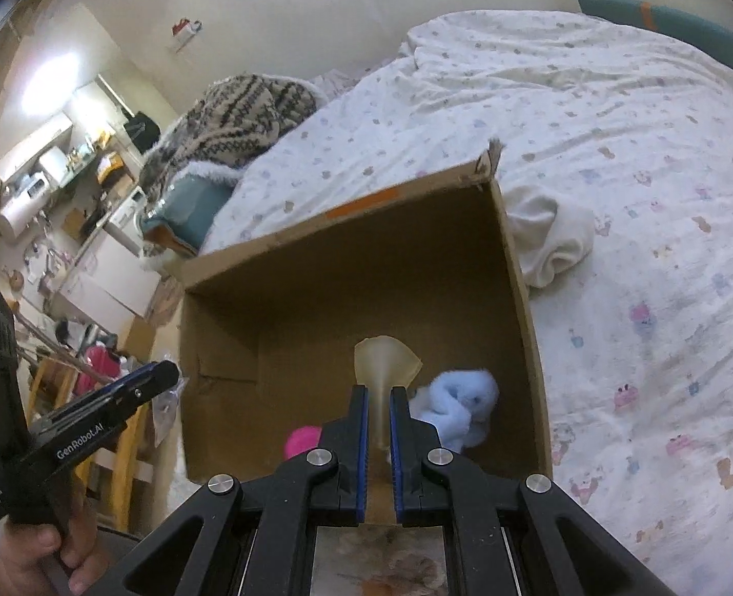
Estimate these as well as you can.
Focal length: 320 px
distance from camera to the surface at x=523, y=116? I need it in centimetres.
44.3 centimetres

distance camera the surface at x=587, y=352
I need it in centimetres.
20.5 centimetres

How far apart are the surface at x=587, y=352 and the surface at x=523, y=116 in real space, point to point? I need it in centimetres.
45.2 centimetres

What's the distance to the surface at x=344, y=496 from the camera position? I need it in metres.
0.065 metres

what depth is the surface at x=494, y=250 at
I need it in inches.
9.1 inches

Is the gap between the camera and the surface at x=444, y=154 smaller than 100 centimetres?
yes

